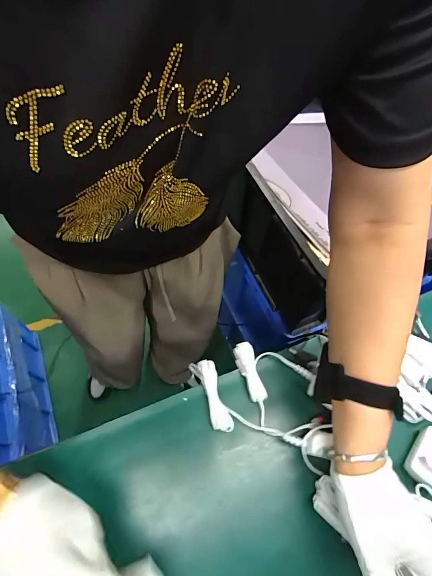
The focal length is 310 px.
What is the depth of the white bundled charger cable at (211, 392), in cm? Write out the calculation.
Edges: (200, 361), (227, 432)
Physical size ≈ 9.5 cm
Size in the image = √((227 - 200)² + (432 - 361)²) = 76 px
Distance = focal length × physical size / size in the image = 310 × 9.5 / 76 = 38.8 cm
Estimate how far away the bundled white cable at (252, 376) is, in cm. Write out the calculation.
Edges: (240, 342), (260, 403)
Physical size ≈ 8.2 cm
Size in the image = √((260 - 240)² + (403 - 342)²) = 64 px
Distance = focal length × physical size / size in the image = 310 × 8.2 / 64 = 39.7 cm
